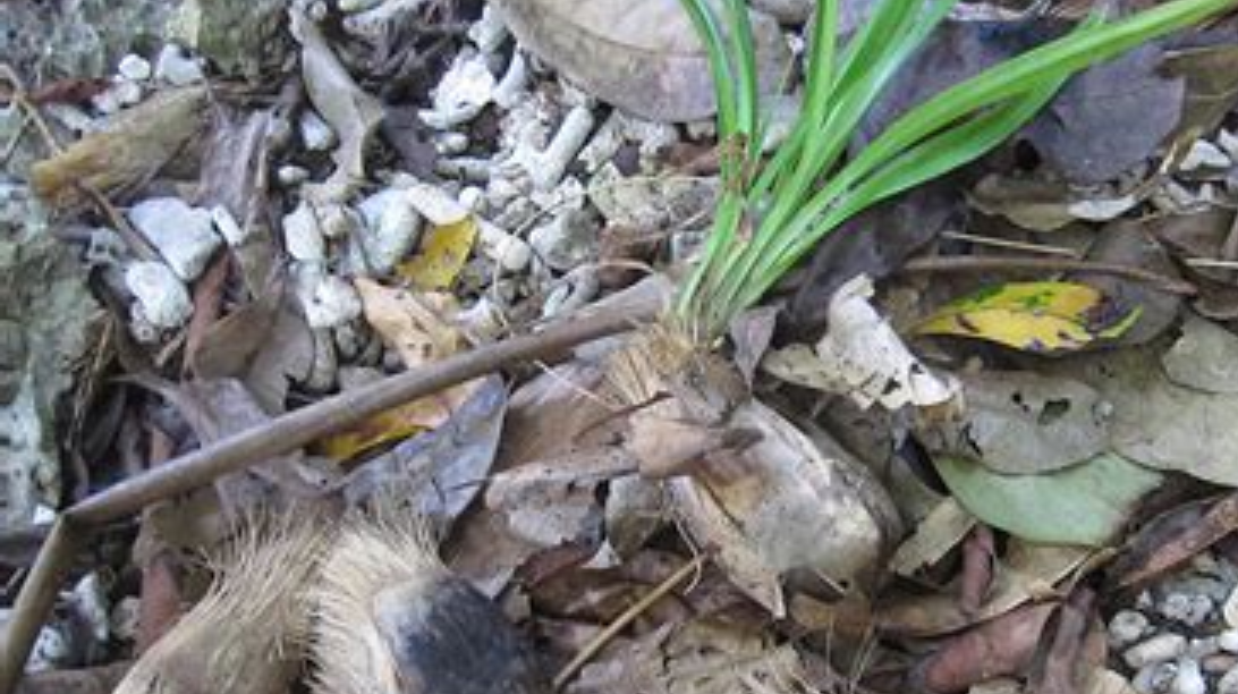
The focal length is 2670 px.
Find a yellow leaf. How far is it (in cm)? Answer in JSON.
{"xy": [1035, 318], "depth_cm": 52.9}
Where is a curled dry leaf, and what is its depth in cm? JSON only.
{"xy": [593, 18], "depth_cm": 57.7}
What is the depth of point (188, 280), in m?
0.569
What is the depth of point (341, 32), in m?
0.598
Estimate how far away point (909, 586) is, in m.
0.529
